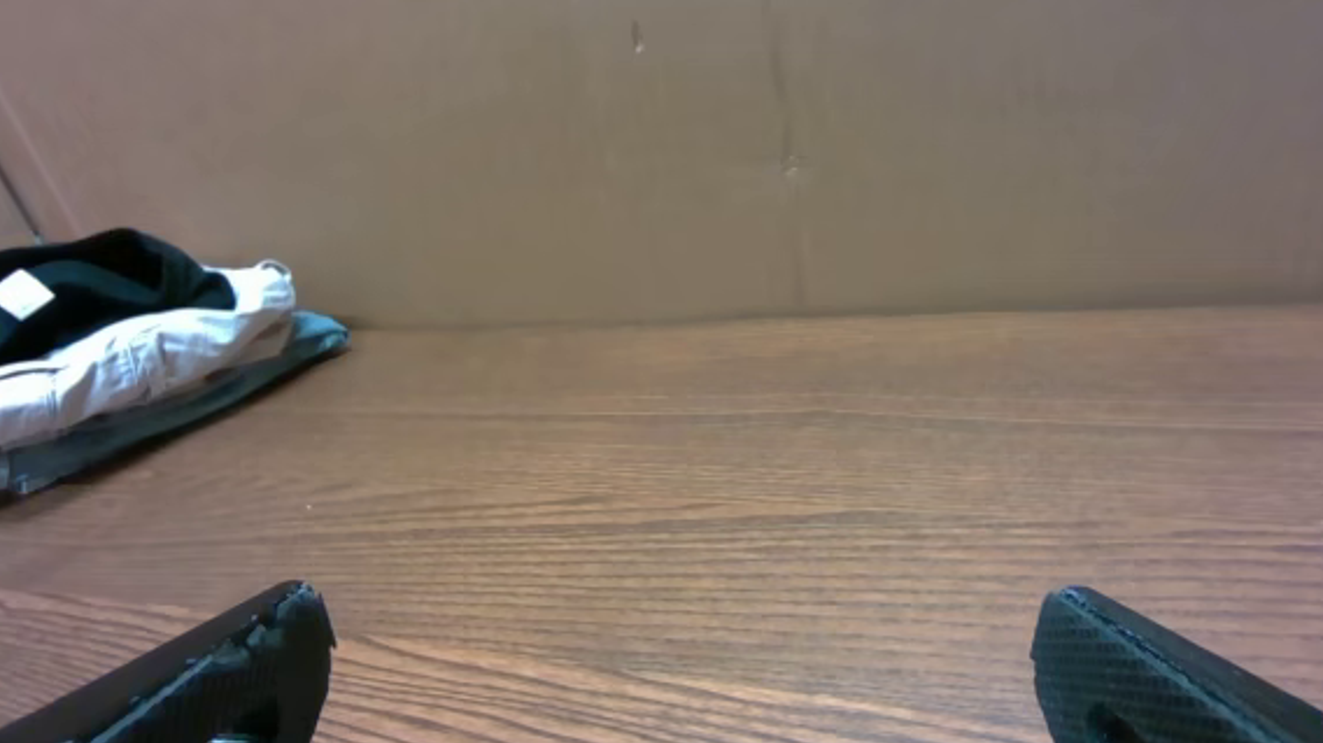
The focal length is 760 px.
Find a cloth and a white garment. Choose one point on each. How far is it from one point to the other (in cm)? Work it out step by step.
Cloth: pixel (22, 469), depth ≈ 54.7 cm
White garment: pixel (152, 355), depth ≈ 57.3 cm
Gap across the image ≈ 11.4 cm
Depth gap = 57.3 - 54.7 = 2.6 cm
Distance = √(gap across the image² + depth gap²) = √(11.4² + 2.6²) = 11.7 cm
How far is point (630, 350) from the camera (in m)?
0.642
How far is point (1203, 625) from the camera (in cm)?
30.5
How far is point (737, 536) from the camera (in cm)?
40.2
